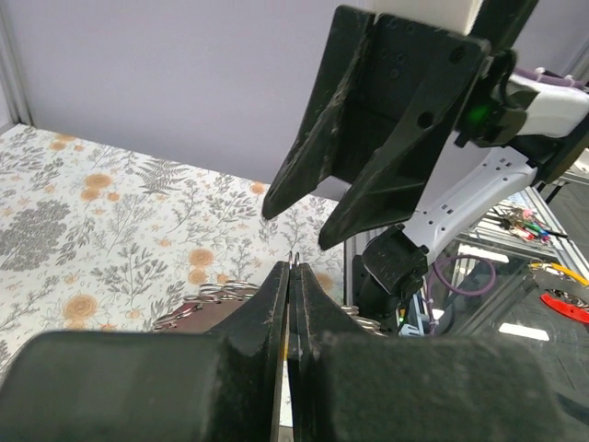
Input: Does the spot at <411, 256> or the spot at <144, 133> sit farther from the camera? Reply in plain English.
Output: In this photo, of the spot at <411, 256> and the spot at <144, 133>, the more distant one is the spot at <144, 133>.
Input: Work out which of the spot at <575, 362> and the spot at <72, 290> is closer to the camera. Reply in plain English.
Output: In this photo, of the spot at <575, 362> and the spot at <72, 290>, the one closer to the camera is the spot at <72, 290>.
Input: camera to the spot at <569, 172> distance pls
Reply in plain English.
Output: From the viewpoint of this photo, the spot at <569, 172> is 1147 mm away.
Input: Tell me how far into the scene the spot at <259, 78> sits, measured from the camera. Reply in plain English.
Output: As far as I can tell, the spot at <259, 78> is 683 mm from the camera.
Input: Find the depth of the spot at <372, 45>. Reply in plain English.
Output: The estimated depth of the spot at <372, 45> from the camera is 198 mm.
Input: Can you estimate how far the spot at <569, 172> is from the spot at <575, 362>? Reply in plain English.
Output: The estimated distance from the spot at <569, 172> to the spot at <575, 362> is 791 mm.
